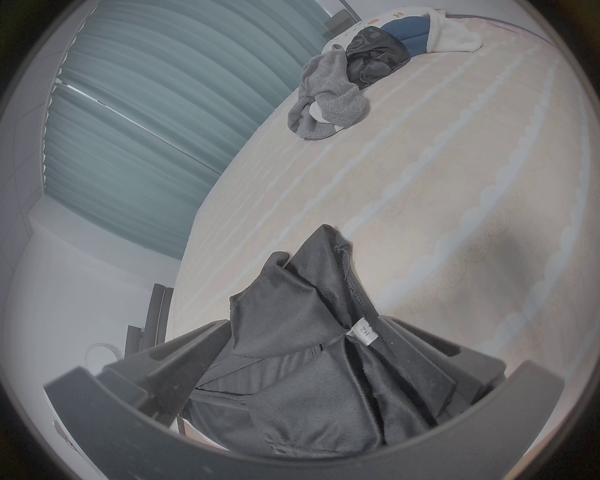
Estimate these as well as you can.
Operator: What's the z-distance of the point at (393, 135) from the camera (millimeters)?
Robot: It's 168 mm away.
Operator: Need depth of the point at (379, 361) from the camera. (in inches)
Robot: That's 3.7 in.
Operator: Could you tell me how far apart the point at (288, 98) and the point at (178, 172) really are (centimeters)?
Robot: The distance is about 125.1 cm.
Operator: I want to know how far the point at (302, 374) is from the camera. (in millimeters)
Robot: About 120 mm.
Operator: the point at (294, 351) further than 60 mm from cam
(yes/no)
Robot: Yes
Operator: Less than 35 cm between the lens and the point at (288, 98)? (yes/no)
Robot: No
